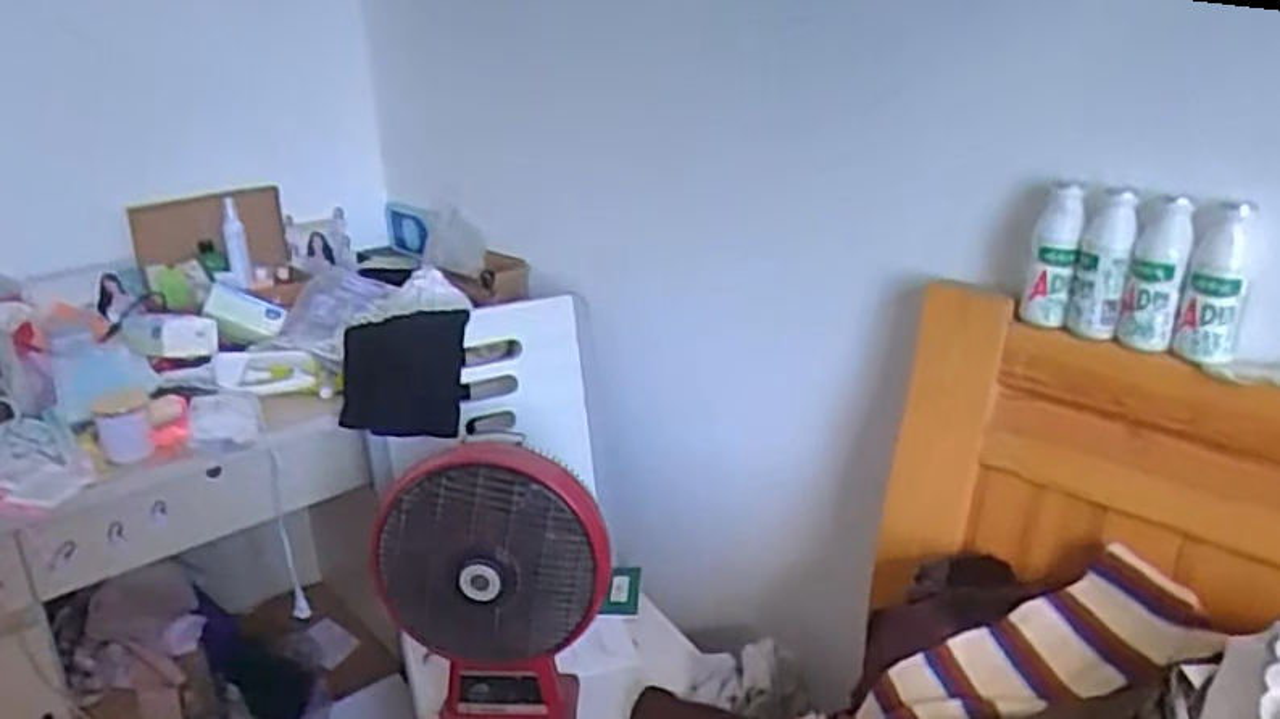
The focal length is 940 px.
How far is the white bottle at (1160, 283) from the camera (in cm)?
87.6
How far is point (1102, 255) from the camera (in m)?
0.891
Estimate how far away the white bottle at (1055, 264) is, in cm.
94.1
